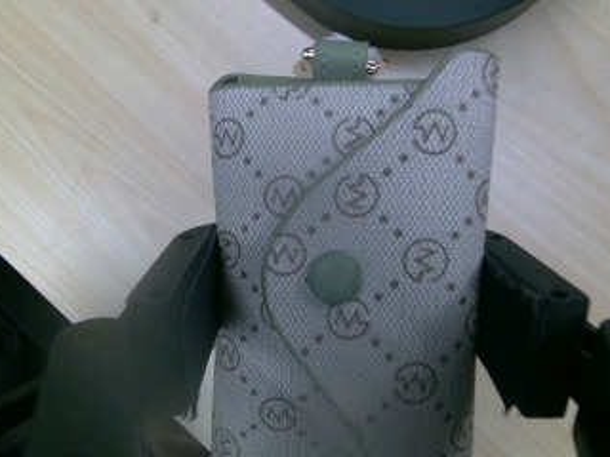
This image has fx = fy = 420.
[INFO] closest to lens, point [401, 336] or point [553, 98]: Point [401, 336].
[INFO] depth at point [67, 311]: 218 mm.
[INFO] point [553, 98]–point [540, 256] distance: 68 mm.
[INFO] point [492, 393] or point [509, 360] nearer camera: Point [509, 360].
